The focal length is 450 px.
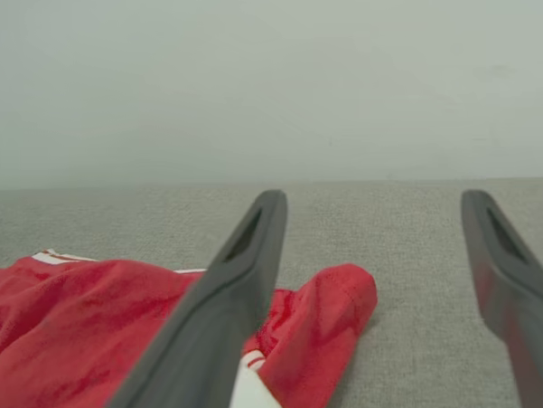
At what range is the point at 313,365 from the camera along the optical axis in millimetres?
218

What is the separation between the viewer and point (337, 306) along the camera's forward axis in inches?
9.26

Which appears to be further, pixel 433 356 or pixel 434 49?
pixel 434 49

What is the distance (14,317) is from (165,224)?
179 millimetres

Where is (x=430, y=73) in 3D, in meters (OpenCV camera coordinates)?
(0.206, -0.172, 0.544)

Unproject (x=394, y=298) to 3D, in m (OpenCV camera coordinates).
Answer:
(0.078, 0.061, 0.277)

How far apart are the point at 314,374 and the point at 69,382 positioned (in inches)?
4.25

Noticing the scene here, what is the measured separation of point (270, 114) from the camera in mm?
628

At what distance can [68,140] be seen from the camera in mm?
729

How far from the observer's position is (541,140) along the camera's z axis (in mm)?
547

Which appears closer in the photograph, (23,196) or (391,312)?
(391,312)

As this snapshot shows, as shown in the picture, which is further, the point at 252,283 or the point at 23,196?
the point at 23,196

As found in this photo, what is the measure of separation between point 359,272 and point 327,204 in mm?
159

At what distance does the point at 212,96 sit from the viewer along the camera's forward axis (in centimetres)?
63.6

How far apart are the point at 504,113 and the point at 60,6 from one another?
61.1 centimetres

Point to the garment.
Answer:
(18,346)

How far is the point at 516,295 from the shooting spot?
7.1 centimetres

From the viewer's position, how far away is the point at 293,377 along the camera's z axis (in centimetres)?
20.8
